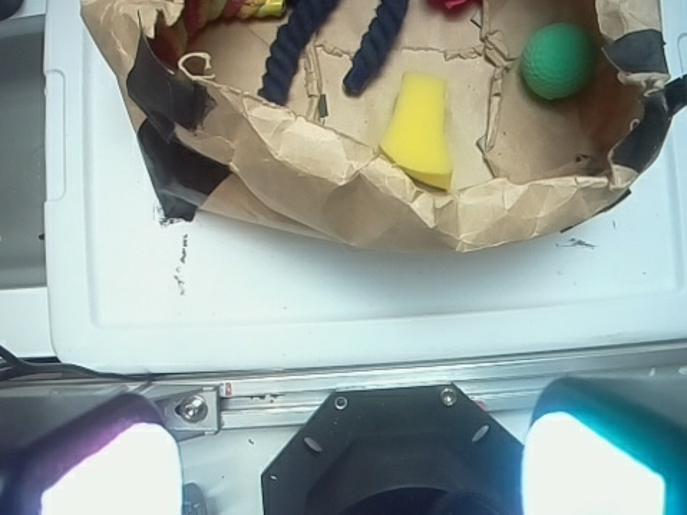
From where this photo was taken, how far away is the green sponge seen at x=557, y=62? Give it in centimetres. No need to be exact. 25
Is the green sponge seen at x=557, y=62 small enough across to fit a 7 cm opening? yes
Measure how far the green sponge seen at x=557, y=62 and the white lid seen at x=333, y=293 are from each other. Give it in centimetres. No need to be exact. 18
